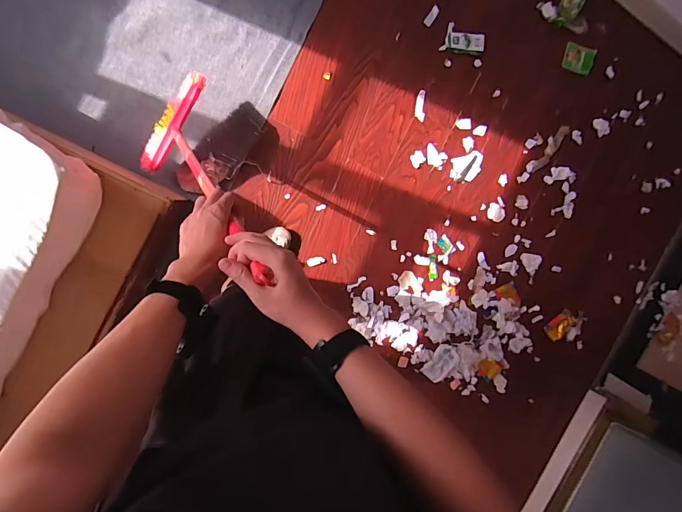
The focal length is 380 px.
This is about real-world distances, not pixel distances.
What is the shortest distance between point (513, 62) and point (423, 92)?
36.9 cm

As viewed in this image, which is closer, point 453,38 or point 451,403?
point 453,38

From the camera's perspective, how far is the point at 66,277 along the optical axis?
3.398ft

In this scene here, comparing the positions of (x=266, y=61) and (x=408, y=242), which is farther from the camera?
(x=408, y=242)

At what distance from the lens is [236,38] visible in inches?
47.63

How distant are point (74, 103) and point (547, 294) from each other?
70.90 inches

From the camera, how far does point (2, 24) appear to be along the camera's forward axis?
1087mm

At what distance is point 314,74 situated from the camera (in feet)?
4.169

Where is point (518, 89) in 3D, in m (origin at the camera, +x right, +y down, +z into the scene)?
(0.664, -0.624, 1.422)

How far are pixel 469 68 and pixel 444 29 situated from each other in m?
0.161

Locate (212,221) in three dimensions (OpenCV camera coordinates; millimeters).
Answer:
(-171, -46, 506)

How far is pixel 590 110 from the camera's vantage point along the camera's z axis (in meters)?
1.511

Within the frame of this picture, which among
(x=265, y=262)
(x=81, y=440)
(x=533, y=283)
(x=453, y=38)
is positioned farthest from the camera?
(x=533, y=283)

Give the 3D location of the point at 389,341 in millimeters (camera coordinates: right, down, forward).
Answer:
(188, 331, 1468)

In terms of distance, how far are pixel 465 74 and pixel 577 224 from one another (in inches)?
31.40

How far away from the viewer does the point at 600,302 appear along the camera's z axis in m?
1.596

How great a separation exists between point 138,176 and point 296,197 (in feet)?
1.621

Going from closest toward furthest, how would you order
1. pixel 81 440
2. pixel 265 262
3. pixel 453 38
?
pixel 81 440, pixel 265 262, pixel 453 38

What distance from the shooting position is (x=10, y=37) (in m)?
1.095

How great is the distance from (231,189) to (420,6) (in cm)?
89.6

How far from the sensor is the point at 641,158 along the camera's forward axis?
1598 millimetres

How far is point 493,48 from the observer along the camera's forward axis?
4.525 feet

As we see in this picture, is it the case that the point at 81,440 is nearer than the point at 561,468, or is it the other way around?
the point at 81,440
